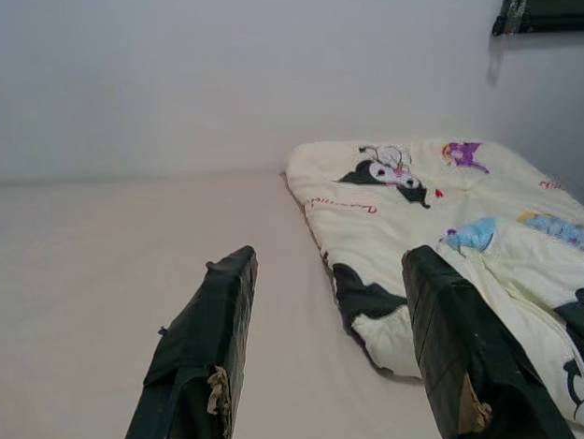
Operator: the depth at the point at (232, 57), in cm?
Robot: 84.1 centimetres or so.
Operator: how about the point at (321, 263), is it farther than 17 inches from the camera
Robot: yes
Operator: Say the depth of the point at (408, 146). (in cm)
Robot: I'd say 94.7 centimetres.
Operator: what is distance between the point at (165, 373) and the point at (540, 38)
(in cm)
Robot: About 116.3 centimetres, straight-line.
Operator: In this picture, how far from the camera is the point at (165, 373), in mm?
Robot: I'd estimate 63 millimetres.
